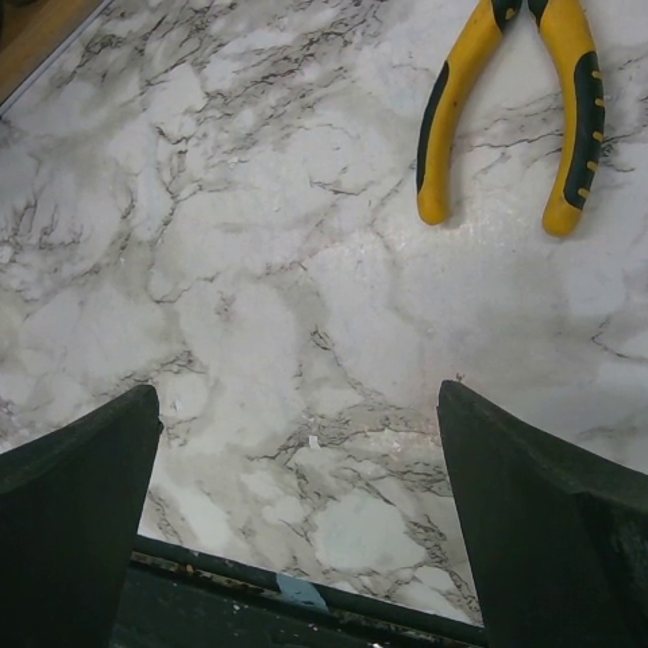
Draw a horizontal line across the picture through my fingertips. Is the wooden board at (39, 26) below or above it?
above
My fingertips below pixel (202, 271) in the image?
yes
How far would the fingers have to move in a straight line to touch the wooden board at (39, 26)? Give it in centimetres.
32.2 cm
